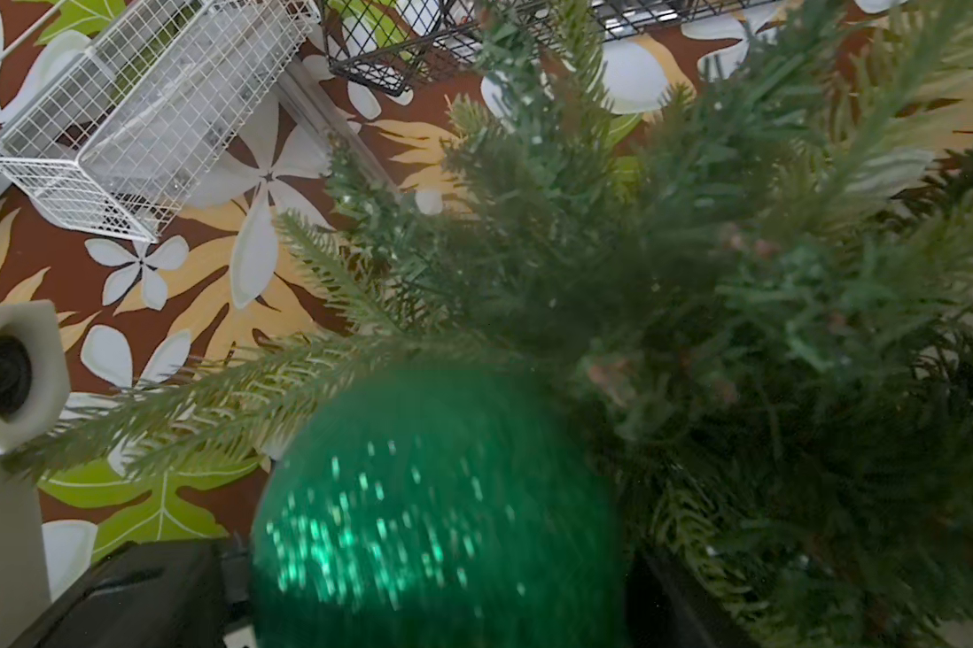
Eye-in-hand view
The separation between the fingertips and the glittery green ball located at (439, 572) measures 2.5cm.
